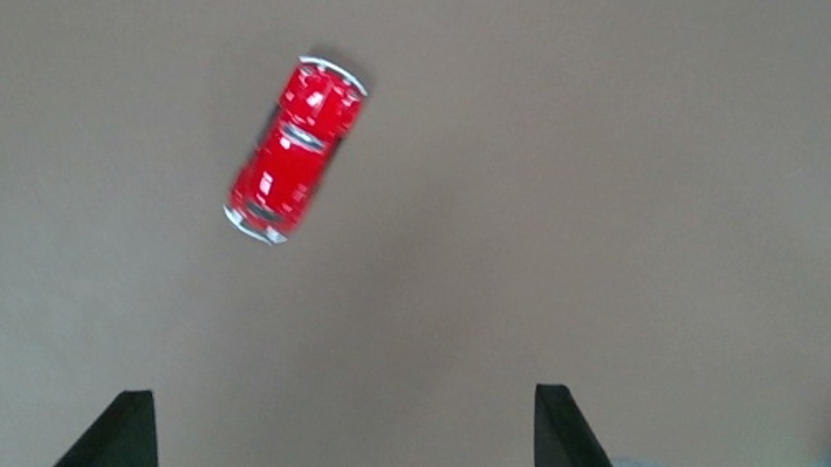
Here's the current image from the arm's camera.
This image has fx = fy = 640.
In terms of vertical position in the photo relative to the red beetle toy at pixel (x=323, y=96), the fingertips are further down.
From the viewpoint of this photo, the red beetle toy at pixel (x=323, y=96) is 0.375 metres away.
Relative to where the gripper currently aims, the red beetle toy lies 0.028 metres to the left and 0.079 metres up.
